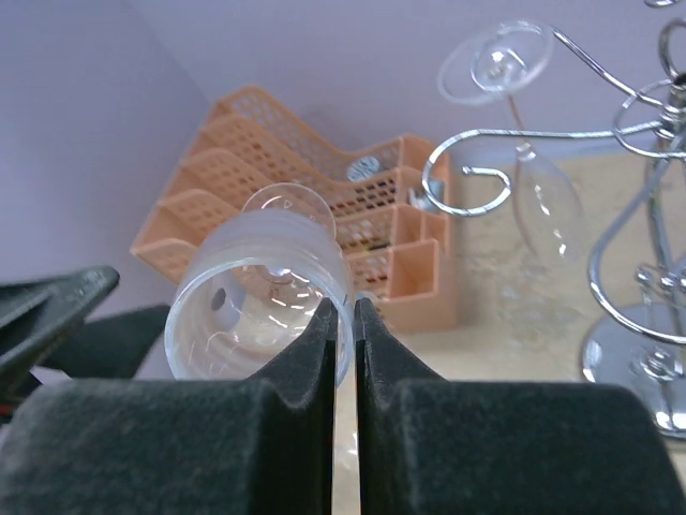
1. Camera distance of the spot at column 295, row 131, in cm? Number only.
72.0
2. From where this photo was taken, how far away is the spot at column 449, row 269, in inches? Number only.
22.1
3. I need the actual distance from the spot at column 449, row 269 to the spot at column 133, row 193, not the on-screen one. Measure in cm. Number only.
54.1
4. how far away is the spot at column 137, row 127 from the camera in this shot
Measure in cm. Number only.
72.0
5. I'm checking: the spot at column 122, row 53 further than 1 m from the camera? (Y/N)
N
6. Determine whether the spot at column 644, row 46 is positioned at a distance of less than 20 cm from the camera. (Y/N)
N
